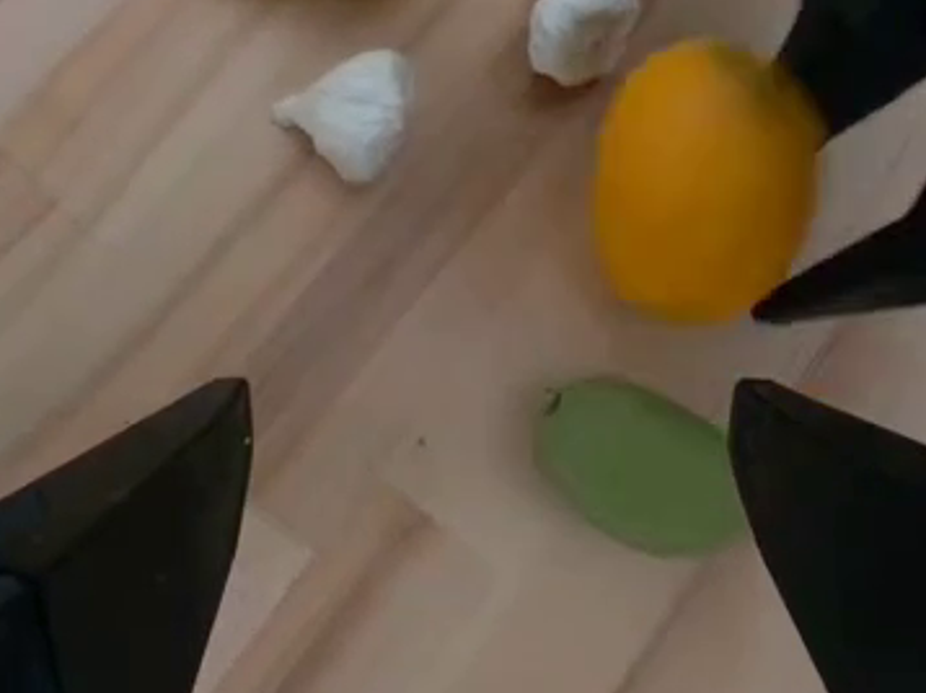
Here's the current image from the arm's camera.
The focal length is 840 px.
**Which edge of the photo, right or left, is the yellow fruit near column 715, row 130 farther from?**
left

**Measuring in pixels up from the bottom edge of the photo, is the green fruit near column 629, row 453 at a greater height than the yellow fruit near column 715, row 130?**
no

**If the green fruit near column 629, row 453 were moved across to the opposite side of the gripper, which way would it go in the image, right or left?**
left

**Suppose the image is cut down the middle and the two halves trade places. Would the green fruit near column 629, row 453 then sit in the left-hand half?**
yes

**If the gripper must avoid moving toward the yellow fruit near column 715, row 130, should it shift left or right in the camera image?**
left

